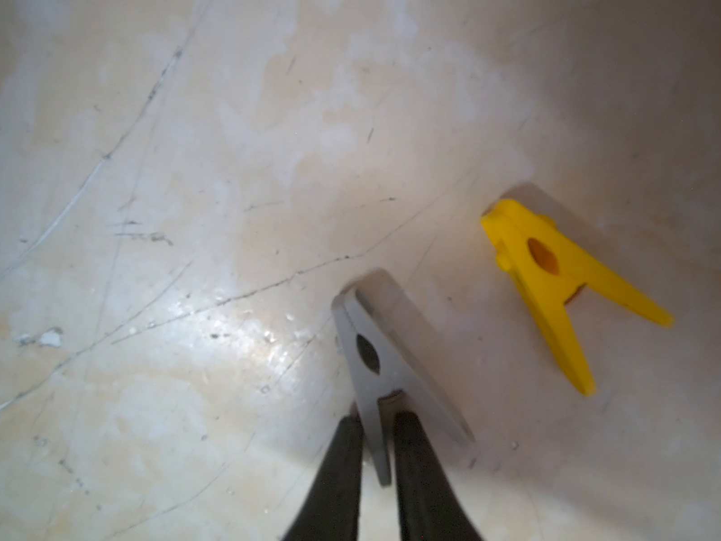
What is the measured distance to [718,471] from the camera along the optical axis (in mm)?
95

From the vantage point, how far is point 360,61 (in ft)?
0.263

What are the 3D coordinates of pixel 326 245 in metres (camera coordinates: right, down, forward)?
(-0.010, -0.007, 0.089)

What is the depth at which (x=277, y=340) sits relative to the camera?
0.095 metres

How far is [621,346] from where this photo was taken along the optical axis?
0.089 meters

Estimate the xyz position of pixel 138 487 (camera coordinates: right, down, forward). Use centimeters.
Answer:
(-7.6, 6.9, 10.8)

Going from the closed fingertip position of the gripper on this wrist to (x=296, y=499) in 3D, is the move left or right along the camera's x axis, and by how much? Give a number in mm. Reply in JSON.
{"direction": "left", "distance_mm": 31}

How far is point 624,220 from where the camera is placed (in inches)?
3.27

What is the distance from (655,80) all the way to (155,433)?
0.582 feet

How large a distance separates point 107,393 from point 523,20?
0.524ft

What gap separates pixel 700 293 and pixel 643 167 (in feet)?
0.132

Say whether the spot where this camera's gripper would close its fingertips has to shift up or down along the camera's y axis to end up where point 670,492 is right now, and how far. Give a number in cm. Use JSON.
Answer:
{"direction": "down", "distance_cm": 1.9}

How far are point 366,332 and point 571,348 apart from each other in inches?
2.20

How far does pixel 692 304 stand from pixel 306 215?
0.117 m

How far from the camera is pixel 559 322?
0.079 m

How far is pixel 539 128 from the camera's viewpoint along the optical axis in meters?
0.080

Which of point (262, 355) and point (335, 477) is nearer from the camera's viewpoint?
point (335, 477)

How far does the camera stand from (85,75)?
0.085m

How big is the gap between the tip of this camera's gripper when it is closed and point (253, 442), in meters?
0.045

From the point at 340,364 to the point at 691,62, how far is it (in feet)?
0.406

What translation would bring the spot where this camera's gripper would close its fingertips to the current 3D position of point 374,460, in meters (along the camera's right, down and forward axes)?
(-0.005, 0.005, -0.001)

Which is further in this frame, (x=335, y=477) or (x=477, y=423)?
(x=477, y=423)

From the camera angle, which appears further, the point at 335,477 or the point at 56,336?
the point at 56,336

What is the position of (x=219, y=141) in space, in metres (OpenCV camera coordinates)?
(-0.039, -0.034, 0.086)

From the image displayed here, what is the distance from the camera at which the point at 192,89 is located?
84mm
